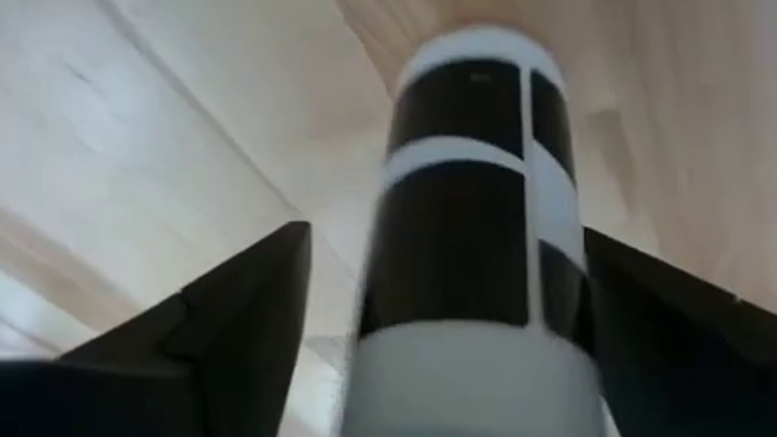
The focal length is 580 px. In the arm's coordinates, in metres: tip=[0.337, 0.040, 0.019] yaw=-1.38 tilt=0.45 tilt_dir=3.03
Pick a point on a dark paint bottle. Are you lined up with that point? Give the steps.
Dark paint bottle: at (478, 236)
Where the gripper would land: (453, 135)
Gap right in the picture ≈ 0.005 m
Gap up in the picture ≈ 0.029 m (as if seen from straight overhead; perspective puts the point's pixel below the landing spot)
Picture right, in the arm's axes = (cos(yaw), sin(yaw)) = (cos(-1.38), sin(-1.38)) = (0.190, -0.982)
Picture up, in the arm's axes = (-sin(yaw), cos(yaw)) = (0.982, 0.190)
Move = gap right × picture right + gap up × picture up = 0.005 × (0.190, -0.982) + 0.029 × (0.982, 0.190) = (0.029, 0.001) m
Goal = tip + move = (0.337, 0.040) + (0.029, 0.001) = (0.366, 0.041) m
Length of the move = √(0.029² + 0.001²) = 0.029 m
Lined up (within 0.02 m)? 0.029 ≥ 0.02, so no
